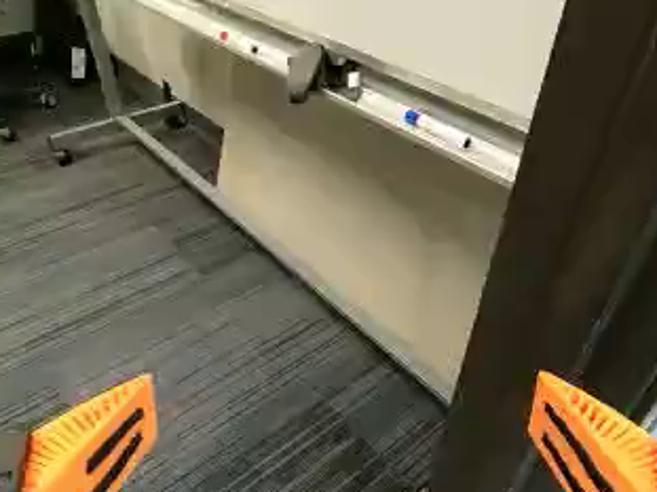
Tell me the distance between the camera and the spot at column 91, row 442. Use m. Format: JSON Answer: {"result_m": 0.142}
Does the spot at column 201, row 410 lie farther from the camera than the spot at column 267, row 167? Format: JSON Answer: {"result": false}
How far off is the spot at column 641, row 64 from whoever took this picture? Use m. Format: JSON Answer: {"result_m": 0.251}
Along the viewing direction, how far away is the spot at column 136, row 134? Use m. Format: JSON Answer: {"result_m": 1.941}
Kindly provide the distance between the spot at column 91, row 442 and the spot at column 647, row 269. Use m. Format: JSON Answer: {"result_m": 0.293}
